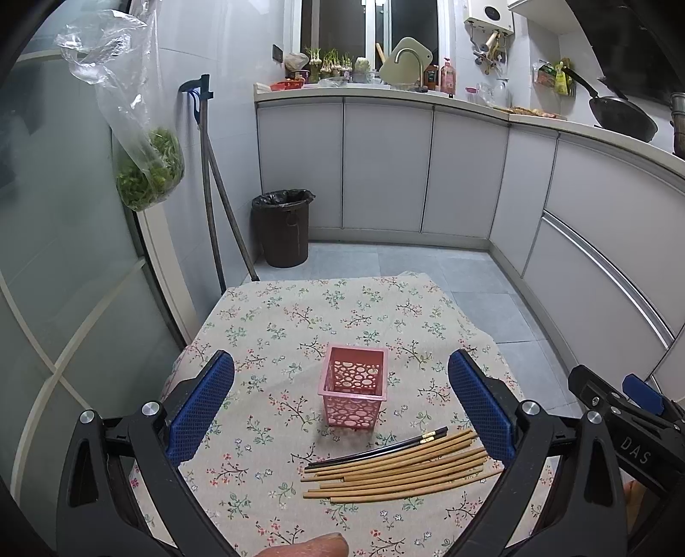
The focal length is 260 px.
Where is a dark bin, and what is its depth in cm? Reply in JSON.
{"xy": [285, 228], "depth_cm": 107.1}
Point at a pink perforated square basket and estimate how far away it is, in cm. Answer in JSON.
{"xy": [354, 386], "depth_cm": 37.5}
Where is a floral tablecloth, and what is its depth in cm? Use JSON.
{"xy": [300, 317], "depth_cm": 51.5}
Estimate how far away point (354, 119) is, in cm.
101.6
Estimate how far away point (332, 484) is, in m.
0.258
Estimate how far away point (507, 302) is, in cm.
97.8
